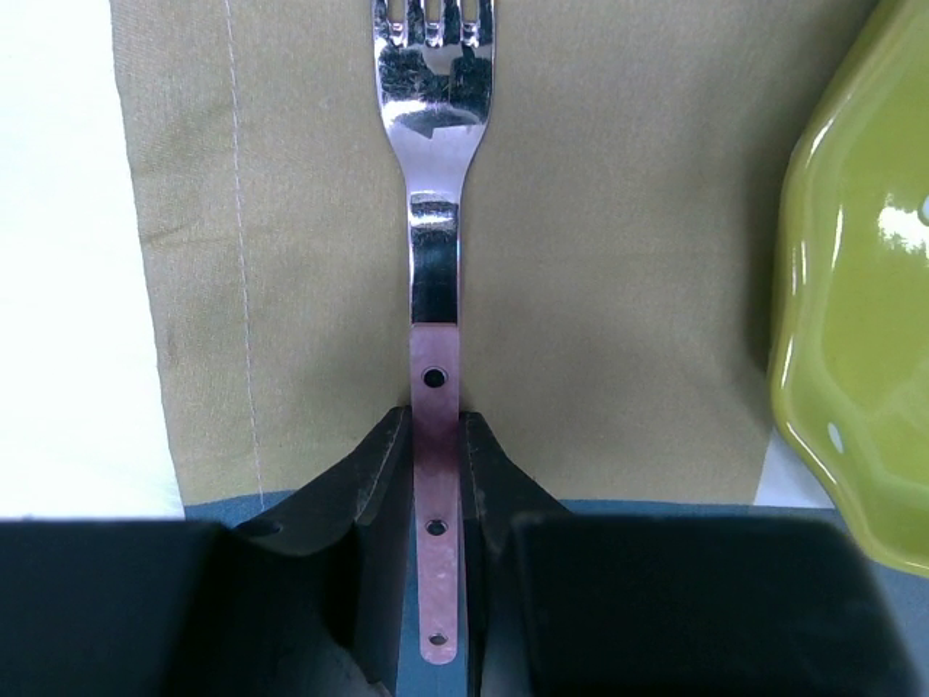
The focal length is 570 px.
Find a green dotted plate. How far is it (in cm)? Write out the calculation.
Location: (857, 320)
Edges: (849, 54), (849, 527)
Size in pixels = 527 − 54 = 473 px
Real size ≈ 10.3 cm
Depth = focal length × real size ÷ size in pixels = 570 × 10.3 ÷ 473 = 12.4 cm
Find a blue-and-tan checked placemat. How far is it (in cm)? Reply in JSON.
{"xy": [610, 218], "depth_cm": 12.2}
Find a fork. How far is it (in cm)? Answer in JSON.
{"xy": [433, 218], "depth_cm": 12.2}
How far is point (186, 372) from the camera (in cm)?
14.1
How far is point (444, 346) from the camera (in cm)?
13.2
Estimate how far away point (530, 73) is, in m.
0.111
